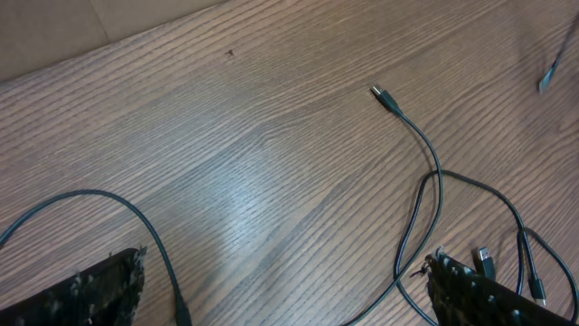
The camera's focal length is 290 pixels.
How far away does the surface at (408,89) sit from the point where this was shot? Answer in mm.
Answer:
The depth is 386 mm.
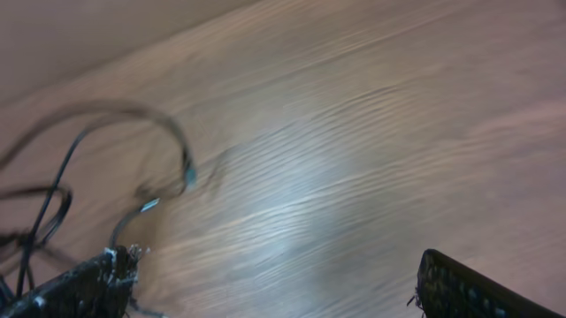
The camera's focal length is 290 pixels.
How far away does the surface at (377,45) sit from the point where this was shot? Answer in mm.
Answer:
The depth is 503 mm.
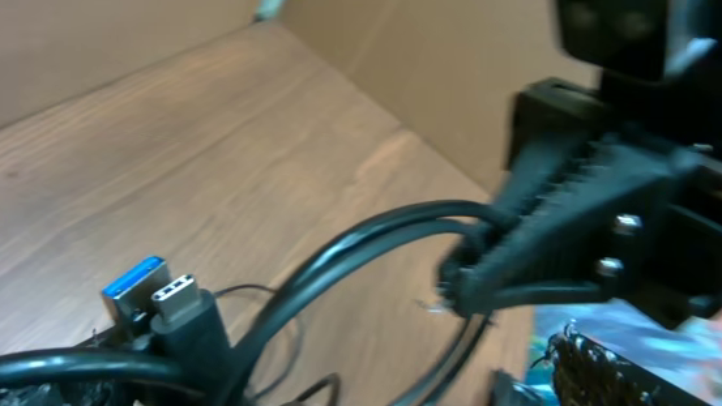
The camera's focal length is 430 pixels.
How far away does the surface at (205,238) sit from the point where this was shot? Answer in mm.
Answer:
The depth is 565 mm.
